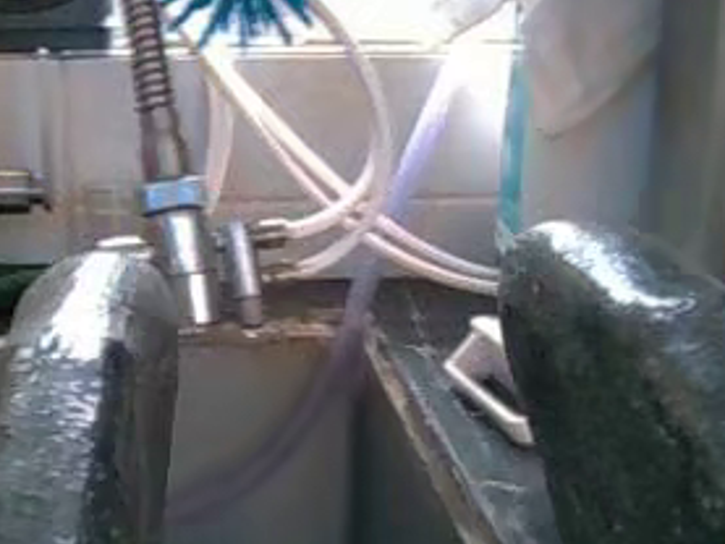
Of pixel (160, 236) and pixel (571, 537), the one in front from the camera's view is pixel (571, 537).
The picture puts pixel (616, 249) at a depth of 89 mm.
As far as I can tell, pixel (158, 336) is 81 mm from the camera.
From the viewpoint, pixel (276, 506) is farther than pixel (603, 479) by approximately 451 mm.
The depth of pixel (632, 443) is 74 mm.
